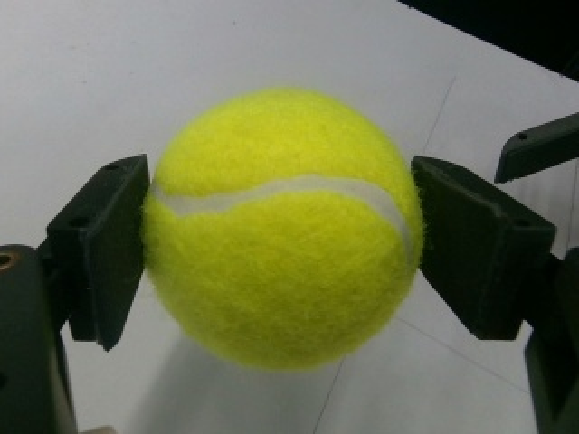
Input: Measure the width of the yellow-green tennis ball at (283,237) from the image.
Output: Roughly 6.5 centimeters
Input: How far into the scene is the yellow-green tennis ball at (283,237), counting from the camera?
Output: Roughly 7.9 centimeters
